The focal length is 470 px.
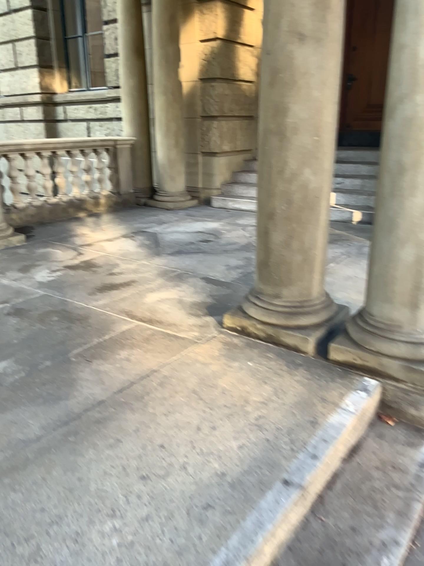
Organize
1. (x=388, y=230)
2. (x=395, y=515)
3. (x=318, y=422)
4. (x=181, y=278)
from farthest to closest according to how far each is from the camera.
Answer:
1. (x=181, y=278)
2. (x=388, y=230)
3. (x=318, y=422)
4. (x=395, y=515)

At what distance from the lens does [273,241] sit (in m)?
2.56

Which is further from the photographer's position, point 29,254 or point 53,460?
point 29,254

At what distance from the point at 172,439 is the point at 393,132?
5.40ft

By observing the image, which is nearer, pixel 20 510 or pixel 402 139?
pixel 20 510

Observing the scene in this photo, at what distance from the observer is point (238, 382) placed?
7.48 ft

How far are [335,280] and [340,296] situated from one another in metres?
0.28

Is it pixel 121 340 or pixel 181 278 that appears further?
pixel 181 278

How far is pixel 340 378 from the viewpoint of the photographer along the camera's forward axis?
2332 millimetres

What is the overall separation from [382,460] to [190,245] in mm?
3046

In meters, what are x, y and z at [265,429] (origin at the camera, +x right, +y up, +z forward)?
(0.22, -0.63, 1.93)

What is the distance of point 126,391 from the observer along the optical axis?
2.19 meters

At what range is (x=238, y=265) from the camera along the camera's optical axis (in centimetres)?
407

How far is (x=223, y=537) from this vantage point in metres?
1.42

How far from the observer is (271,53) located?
2320 millimetres

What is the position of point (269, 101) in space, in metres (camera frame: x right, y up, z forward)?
(0.30, 0.89, 2.38)

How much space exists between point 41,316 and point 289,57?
2147mm

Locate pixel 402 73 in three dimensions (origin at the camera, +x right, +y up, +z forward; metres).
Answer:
(0.87, 0.93, 2.12)

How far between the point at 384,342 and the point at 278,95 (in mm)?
1330

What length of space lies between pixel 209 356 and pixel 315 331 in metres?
0.61

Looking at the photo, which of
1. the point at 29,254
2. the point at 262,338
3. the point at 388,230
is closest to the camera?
the point at 388,230

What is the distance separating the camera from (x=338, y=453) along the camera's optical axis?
1918 millimetres

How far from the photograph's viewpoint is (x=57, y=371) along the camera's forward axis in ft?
7.76
